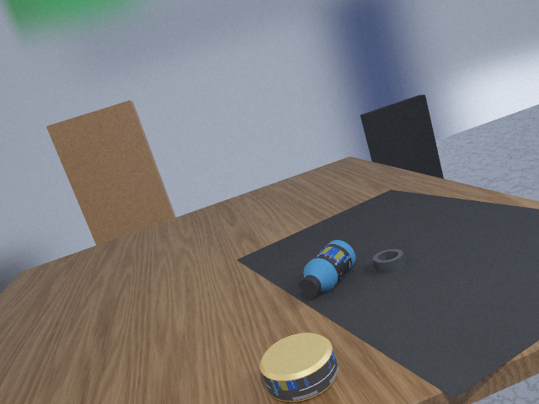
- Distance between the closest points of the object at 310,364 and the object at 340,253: 124 mm
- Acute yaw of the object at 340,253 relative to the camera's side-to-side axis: 55°
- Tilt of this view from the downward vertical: 76°
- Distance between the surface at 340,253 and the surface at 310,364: 262 mm
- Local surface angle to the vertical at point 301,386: 0°
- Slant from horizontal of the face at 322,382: 90°
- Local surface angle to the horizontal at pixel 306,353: 0°
